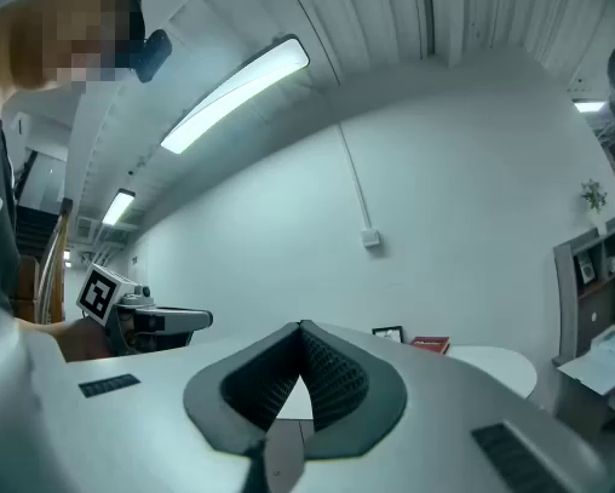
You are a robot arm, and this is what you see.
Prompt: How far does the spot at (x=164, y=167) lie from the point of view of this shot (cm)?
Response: 175.1 cm.

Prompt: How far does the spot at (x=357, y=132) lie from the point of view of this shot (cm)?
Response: 109.1 cm.

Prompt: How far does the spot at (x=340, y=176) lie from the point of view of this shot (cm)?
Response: 111.2 cm.

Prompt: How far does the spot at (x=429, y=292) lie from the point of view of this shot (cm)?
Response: 83.1 cm.

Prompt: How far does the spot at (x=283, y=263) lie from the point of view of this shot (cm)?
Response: 121.2 cm.

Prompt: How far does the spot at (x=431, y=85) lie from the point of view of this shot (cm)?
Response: 88.3 cm.

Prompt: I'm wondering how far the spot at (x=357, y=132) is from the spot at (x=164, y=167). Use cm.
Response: 220.8 cm.

